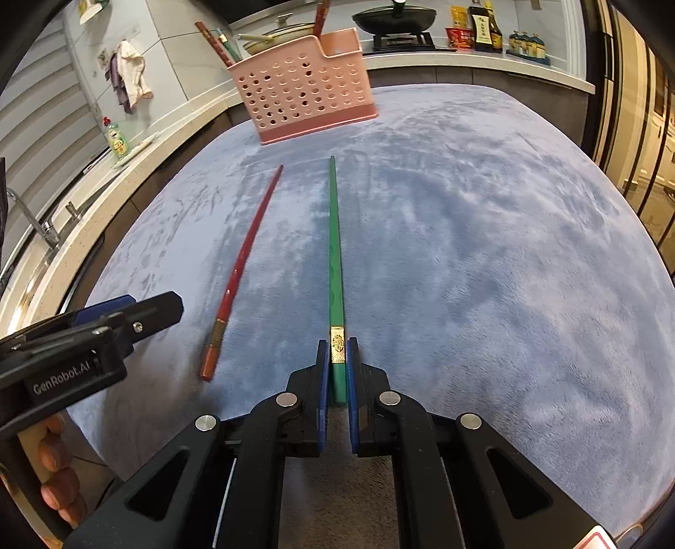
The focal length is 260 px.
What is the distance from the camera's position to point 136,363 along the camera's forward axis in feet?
0.52

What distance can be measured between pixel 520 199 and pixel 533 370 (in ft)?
0.43

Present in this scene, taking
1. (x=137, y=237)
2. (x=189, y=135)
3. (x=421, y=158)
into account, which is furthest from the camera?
(x=189, y=135)

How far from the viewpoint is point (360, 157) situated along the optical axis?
0.796 ft

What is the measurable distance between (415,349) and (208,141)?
790 mm

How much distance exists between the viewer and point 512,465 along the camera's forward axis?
43mm

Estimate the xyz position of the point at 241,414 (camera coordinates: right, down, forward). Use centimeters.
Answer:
(-5.2, 6.9, 12.0)

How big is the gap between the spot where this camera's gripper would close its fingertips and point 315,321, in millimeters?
26

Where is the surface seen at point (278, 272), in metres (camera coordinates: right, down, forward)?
(-0.041, -0.008, 0.174)

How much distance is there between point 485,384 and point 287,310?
0.12 metres

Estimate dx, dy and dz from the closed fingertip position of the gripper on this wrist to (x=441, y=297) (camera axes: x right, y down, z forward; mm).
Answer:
(53, -29, 2)

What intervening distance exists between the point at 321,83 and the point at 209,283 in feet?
0.95

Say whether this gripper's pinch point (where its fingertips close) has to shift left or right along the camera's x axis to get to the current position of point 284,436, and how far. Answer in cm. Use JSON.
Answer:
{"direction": "left", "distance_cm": 1.7}

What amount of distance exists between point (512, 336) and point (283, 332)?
0.404ft

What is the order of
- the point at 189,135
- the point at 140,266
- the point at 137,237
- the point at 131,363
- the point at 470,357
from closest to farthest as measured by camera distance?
the point at 470,357, the point at 131,363, the point at 140,266, the point at 137,237, the point at 189,135

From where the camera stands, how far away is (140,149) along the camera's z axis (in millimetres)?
531

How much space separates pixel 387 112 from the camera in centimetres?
31.7

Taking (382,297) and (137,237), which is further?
(137,237)

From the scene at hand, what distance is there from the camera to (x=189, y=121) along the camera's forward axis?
520mm

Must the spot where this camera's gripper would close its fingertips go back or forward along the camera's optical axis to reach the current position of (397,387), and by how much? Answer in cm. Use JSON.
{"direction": "back", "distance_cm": 1.9}

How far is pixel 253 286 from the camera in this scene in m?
0.17

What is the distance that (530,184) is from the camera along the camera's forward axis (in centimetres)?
16.3

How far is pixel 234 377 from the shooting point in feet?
0.44

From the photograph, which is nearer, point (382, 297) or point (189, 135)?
point (382, 297)

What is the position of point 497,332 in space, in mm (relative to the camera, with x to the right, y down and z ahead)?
(78, 24, 110)

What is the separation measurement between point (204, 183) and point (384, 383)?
370 millimetres

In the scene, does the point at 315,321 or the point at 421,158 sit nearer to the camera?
the point at 315,321
